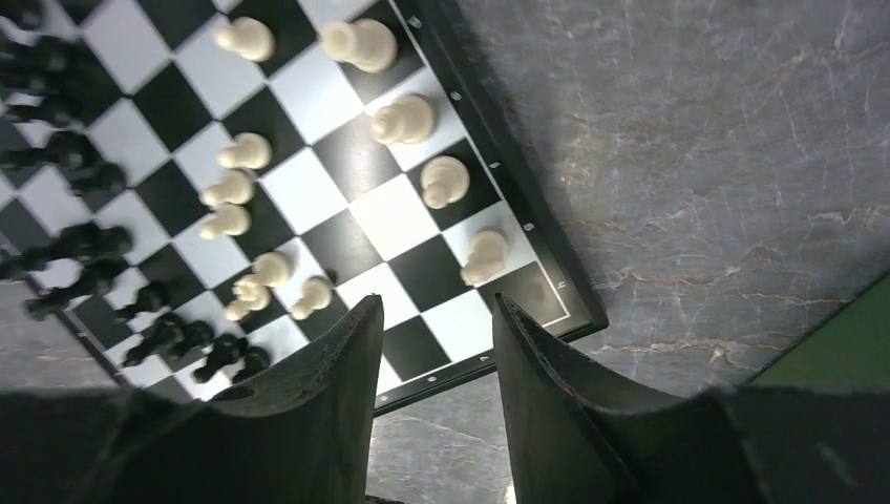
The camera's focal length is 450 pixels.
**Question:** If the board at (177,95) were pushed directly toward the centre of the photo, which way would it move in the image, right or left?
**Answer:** right

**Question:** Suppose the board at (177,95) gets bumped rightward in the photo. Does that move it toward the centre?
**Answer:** yes

